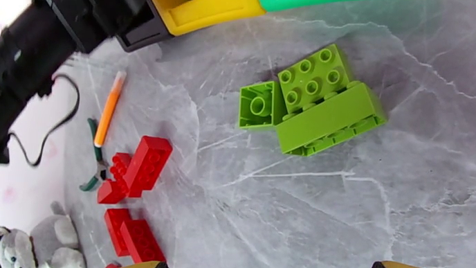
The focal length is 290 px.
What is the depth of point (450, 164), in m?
0.146
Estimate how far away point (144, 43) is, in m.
0.321
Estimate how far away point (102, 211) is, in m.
0.414
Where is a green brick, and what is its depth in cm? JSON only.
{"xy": [352, 112], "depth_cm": 15.7}
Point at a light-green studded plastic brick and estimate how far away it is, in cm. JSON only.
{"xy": [262, 111], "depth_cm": 20.6}
